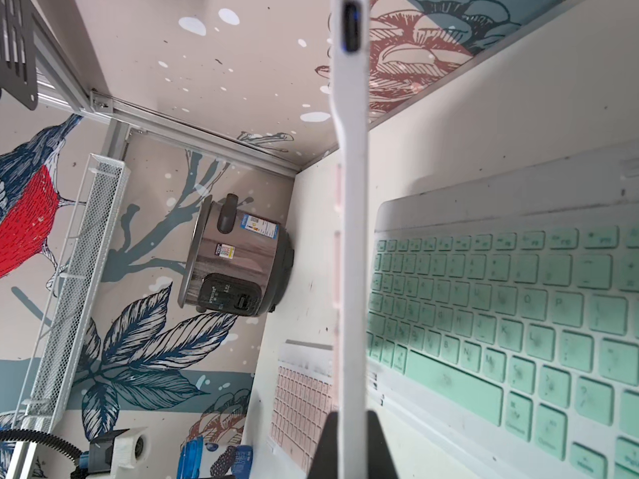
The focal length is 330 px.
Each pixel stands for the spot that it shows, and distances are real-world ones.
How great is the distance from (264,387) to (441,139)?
53.5cm

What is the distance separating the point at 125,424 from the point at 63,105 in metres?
0.588

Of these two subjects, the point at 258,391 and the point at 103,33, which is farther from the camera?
the point at 258,391

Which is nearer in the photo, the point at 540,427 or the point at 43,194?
the point at 540,427

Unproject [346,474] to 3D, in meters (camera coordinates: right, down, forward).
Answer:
(0.005, 0.040, 0.062)

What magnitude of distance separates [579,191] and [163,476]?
885mm

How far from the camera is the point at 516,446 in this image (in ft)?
0.519

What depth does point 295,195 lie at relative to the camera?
0.730 meters

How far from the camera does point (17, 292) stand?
66.0 cm

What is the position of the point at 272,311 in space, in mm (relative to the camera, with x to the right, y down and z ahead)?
(-91, 137, 698)

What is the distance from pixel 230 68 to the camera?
1.572ft

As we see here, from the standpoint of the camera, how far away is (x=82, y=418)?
0.696m

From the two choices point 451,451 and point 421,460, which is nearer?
point 451,451

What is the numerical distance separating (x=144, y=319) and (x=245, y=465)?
33.7 cm

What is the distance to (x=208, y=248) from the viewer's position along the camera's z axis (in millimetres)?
589

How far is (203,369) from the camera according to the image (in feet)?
2.510

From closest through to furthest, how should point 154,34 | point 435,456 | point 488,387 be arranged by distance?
point 488,387, point 435,456, point 154,34

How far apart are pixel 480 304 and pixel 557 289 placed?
4.7 cm

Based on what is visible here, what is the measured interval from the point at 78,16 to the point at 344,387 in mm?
576

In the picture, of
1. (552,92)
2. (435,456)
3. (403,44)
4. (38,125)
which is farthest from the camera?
(38,125)

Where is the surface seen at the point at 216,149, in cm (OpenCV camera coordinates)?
(-21.8, -18.2, 74.7)

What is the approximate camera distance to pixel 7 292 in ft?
2.152

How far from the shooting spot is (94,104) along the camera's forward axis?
66.4cm
